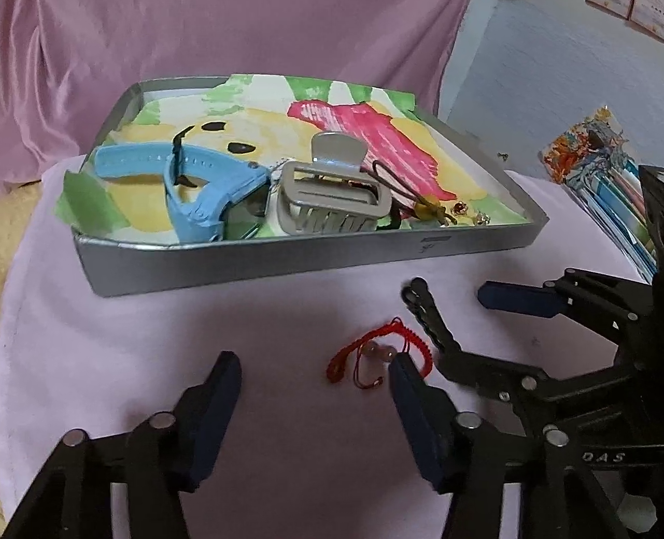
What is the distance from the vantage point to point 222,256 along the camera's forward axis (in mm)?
128

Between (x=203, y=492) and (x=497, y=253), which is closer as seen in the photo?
(x=203, y=492)

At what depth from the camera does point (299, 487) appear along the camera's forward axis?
96 millimetres

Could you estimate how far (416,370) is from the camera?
0.100 m

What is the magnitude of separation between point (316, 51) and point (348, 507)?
1044mm

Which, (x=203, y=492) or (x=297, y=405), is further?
(x=297, y=405)

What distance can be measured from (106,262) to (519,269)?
0.282 m

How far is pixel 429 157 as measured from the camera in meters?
0.331

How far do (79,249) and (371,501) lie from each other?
0.502 ft

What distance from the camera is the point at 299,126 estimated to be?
29.0 centimetres

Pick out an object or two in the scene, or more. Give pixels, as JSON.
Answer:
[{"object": "blue watch", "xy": [196, 187]}]

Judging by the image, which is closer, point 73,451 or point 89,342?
point 73,451

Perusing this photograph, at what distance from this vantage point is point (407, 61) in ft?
3.077

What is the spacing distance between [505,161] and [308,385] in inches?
52.79

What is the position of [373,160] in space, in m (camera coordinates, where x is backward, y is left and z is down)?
(-0.277, -0.038, -0.099)

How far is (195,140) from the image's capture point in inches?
8.99

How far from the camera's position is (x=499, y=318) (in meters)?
0.188

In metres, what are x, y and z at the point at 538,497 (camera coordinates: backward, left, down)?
(-0.046, -0.048, 0.051)
